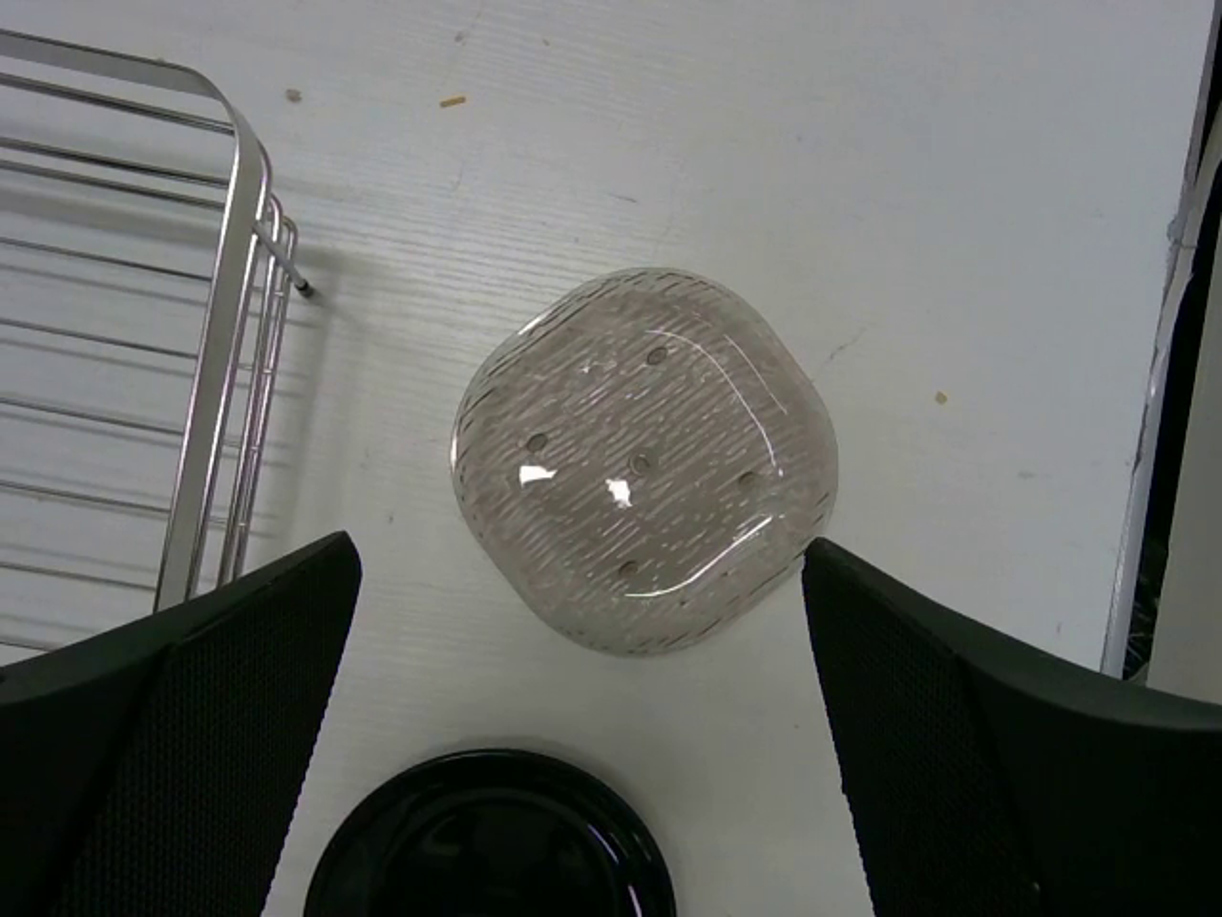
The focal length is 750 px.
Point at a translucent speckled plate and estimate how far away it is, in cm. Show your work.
Location: (642, 457)
Endpoints: (500, 570), (789, 353)
Size in the image = √((789 - 500)² + (570 - 353)²) = 361 px
Actual size ≈ 15.4 cm
Distance from the camera = focal length × actual size / size in the image = 750 × 15.4 / 361 = 32.0 cm
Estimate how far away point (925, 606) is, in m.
0.11
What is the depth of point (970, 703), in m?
0.08
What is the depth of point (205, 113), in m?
0.31
